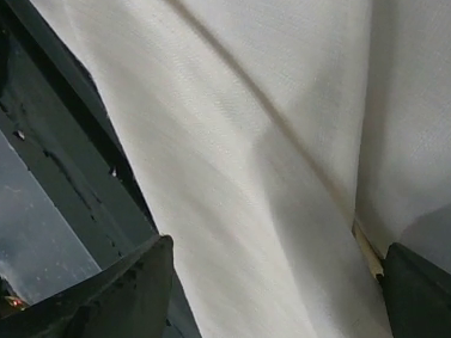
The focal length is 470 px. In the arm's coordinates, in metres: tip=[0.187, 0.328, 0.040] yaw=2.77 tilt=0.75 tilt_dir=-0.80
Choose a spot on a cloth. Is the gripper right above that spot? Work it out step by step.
Cloth: pixel (426, 68)
Going straight down, the gripper lands at: (292, 233)
Offset right in the picture: about 0.028 m
Offset up in the picture: about 0.057 m
Picture right, in the arm's axes = (cos(yaw), sin(yaw)) = (cos(2.77), sin(2.77)) = (-0.932, 0.363)
Picture up, in the arm's axes = (-sin(yaw), cos(yaw)) = (-0.363, -0.932)
Move = offset right * picture right + offset up * picture up = 0.028 * (-0.932, 0.363) + 0.057 * (-0.363, -0.932) = (-0.047, -0.043) m
Target = tip + move = (0.187, 0.328) + (-0.047, -0.043) = (0.140, 0.285) m
Length of the move = sqrt((-0.047)^2 + (-0.043)^2) = 0.064 m
Lined up (within 0.02 m)? 0.064 >= 0.02, so no
